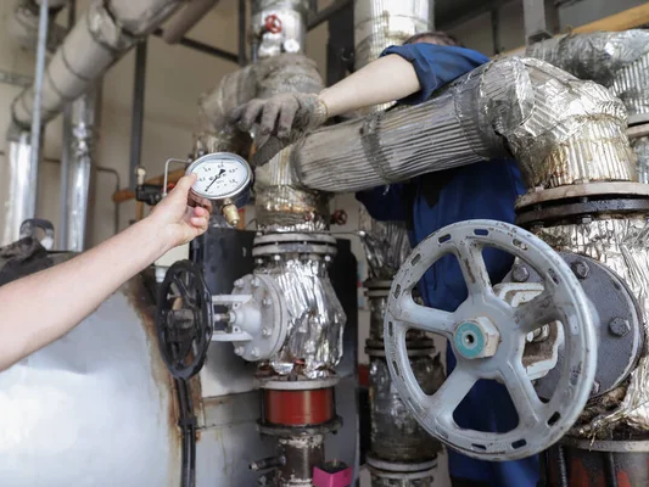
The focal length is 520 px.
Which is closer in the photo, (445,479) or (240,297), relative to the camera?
(240,297)

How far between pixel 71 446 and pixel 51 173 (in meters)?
2.10

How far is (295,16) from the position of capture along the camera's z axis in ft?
4.94

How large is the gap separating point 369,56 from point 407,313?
90 centimetres

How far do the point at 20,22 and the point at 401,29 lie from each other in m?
1.98

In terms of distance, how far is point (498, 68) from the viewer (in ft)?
2.47

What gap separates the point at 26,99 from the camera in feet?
7.59

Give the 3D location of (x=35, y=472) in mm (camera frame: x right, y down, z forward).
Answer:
(-486, 387, 881)

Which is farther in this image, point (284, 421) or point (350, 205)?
point (350, 205)

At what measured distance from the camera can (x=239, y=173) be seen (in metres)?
0.89

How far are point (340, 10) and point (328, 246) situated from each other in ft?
3.73

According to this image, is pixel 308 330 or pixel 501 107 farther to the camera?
pixel 308 330

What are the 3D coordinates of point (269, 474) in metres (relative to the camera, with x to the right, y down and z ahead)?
(-0.12, 0.51, 1.15)

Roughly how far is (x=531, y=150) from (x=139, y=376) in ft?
2.69

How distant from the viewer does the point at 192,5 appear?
83.1 inches

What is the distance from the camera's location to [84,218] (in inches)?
90.7

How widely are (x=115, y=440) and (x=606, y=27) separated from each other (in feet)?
4.26

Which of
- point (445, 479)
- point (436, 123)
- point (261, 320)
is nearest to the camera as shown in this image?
point (436, 123)

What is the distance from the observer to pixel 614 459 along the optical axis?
0.64 m

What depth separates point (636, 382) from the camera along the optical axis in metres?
0.63

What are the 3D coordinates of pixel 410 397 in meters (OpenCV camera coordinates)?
(0.11, 0.19, 0.65)

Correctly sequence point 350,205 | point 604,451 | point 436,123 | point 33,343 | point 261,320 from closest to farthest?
point 33,343
point 604,451
point 436,123
point 261,320
point 350,205

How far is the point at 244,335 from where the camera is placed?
1.03m
